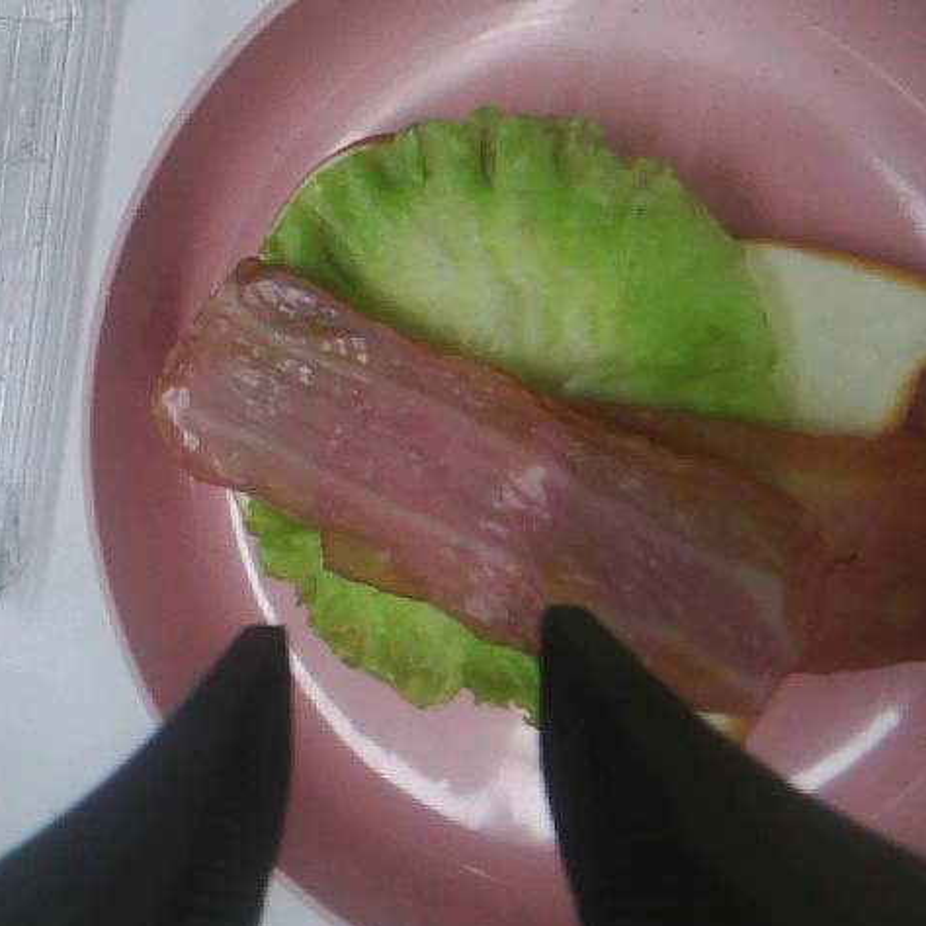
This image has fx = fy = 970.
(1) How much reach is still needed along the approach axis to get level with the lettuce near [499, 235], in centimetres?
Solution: 8.4
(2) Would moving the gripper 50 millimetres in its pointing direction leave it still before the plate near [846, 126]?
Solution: Yes.
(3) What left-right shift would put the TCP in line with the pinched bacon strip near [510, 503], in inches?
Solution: 0.9 to the right
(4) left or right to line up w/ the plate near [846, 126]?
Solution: right
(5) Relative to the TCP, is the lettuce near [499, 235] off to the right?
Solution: Yes.
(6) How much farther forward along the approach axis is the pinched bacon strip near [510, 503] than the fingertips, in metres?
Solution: 0.059
